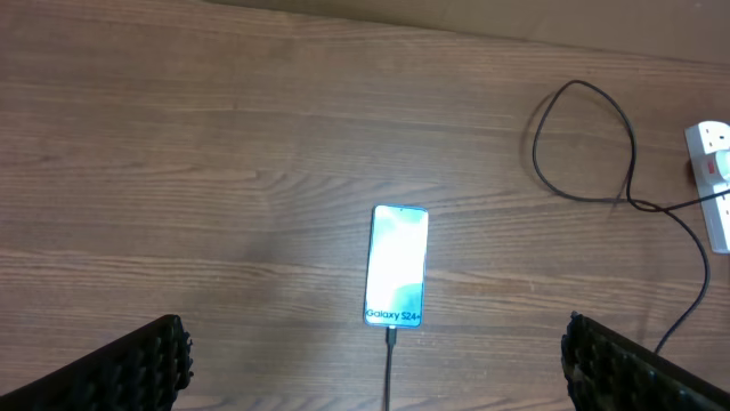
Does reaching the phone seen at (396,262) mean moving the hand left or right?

right

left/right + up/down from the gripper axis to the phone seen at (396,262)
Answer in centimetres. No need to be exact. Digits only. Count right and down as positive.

[4, 21]

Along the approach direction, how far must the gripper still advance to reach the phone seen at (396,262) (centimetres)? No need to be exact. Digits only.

34

